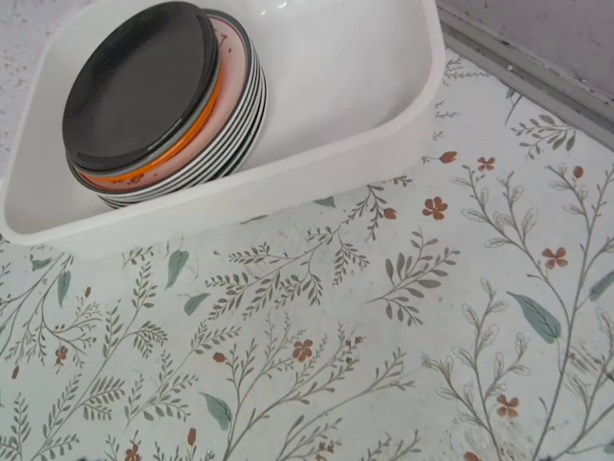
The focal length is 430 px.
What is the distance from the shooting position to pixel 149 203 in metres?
0.289

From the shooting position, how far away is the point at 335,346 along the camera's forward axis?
278 mm

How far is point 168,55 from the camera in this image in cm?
35.7

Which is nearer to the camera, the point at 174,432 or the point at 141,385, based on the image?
the point at 174,432

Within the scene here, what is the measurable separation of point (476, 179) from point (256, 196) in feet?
0.494

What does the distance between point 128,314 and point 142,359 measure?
0.136ft

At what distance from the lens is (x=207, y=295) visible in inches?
13.05

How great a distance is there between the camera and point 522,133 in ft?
0.955

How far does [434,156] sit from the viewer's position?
30.9cm

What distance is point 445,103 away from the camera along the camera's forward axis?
0.324 metres

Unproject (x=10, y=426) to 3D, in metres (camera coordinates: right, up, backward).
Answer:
(-0.235, -0.147, -0.348)

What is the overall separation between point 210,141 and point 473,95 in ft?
0.646

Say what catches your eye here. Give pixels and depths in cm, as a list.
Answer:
- plates (143, 84): 35.9 cm
- bin (354, 39): 38.3 cm

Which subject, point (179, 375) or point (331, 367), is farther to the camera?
point (179, 375)

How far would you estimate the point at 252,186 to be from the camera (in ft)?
0.909

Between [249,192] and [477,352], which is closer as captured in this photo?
[477,352]

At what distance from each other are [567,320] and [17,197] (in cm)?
40.8

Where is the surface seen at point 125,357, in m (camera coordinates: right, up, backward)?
(-0.139, -0.093, -0.335)
